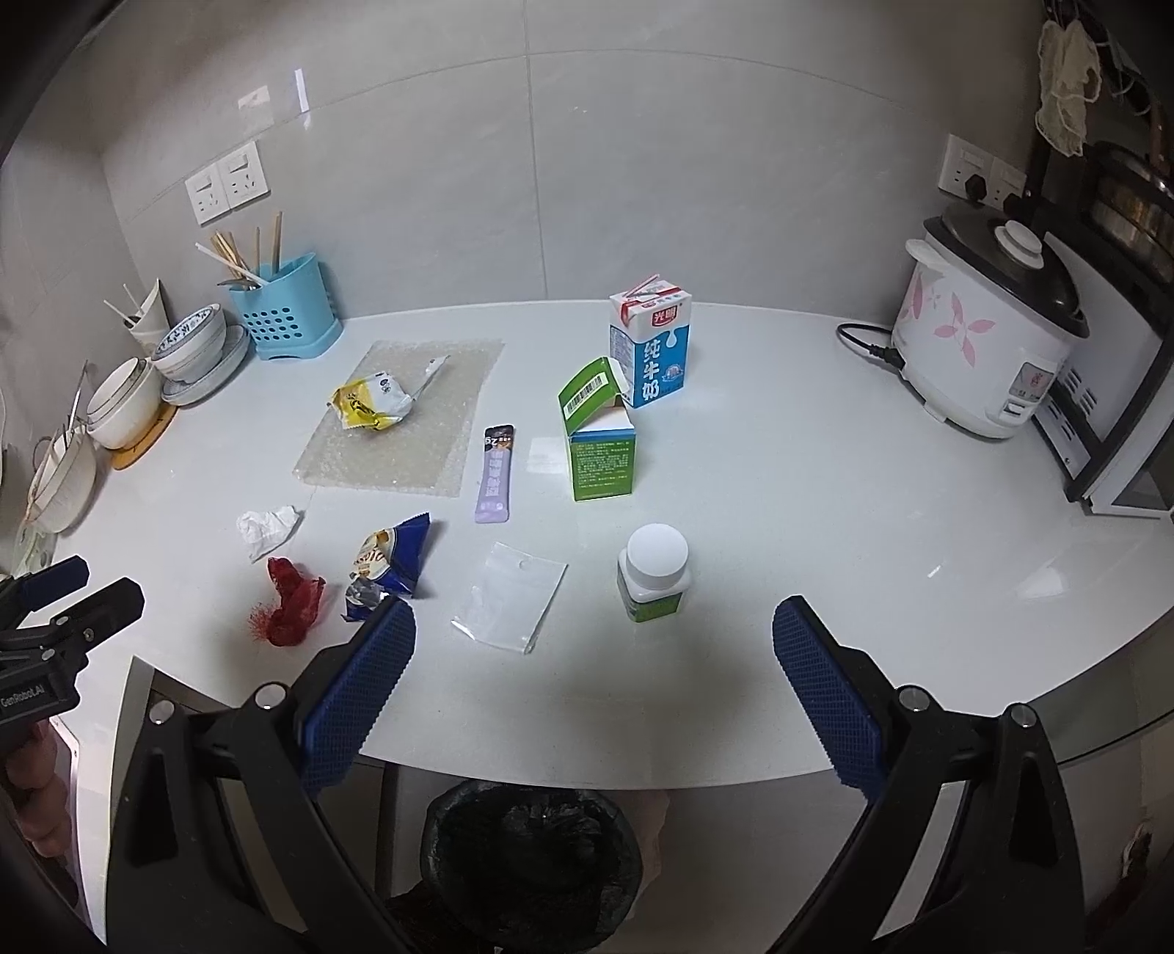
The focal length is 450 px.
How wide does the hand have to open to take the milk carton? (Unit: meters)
0.077 m
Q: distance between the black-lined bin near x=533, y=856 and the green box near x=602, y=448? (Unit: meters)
0.746 m
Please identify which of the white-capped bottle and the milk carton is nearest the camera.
the white-capped bottle
